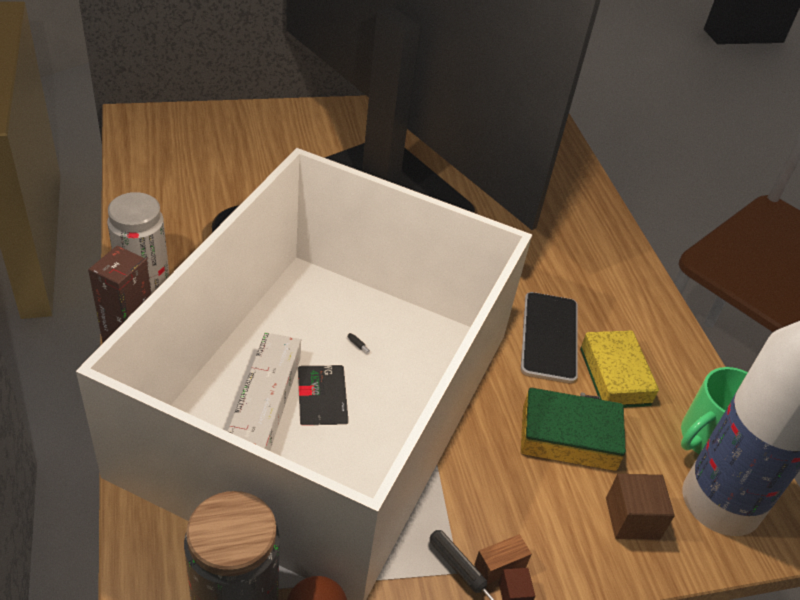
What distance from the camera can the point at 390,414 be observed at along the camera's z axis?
1.005m

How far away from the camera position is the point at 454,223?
1.020 metres

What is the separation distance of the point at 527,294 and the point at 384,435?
0.983ft

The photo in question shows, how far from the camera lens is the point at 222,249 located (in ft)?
3.139

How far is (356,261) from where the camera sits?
3.700 feet

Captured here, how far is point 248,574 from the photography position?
72.8 centimetres

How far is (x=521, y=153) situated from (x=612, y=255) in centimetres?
29.3

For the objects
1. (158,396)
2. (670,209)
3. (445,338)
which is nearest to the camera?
(158,396)

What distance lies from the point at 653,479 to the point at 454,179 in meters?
0.579

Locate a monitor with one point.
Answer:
(456, 87)

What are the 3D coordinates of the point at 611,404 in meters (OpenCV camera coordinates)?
(0.240, 0.119, 1.007)

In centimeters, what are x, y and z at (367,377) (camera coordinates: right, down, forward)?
(-3.8, 9.1, 104.0)

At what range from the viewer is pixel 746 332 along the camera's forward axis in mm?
2535

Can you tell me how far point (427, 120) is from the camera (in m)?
1.142

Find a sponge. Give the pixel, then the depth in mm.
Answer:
(573, 429), 976 mm

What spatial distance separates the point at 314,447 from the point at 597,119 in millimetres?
2558

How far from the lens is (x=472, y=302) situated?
108.6 cm

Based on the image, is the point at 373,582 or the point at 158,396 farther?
the point at 158,396
